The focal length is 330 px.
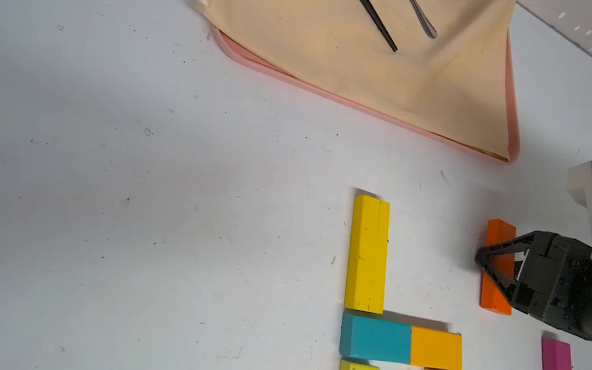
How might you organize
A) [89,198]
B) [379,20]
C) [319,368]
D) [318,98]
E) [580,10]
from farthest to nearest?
[580,10] > [379,20] > [318,98] > [319,368] > [89,198]

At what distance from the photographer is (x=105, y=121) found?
8.96 inches

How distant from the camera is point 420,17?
393mm

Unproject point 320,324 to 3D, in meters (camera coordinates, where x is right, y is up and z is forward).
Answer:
(0.019, -0.103, 0.256)

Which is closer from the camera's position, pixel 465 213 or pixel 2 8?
pixel 2 8

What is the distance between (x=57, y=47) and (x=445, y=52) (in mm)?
364

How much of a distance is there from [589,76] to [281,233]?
2.109 feet

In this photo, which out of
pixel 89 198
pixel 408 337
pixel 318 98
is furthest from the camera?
pixel 318 98

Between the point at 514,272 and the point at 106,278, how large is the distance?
1.131ft

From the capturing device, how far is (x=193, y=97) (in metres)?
0.258

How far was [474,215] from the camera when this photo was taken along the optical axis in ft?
1.183

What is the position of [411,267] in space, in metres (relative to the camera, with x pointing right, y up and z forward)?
(0.109, -0.073, 0.307)

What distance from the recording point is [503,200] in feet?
1.277

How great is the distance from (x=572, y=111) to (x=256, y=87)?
524 millimetres

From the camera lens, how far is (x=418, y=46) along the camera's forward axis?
0.377 m

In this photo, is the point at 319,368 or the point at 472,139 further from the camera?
the point at 472,139

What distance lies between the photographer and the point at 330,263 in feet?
0.893

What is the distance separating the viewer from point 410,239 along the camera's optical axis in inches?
12.40

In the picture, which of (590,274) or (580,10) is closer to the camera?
(590,274)

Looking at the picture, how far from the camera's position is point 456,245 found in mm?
339

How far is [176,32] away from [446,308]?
1.077 feet

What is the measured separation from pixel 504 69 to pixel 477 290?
0.273 metres

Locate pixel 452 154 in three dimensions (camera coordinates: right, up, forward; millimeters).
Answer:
(176, 32, 370)
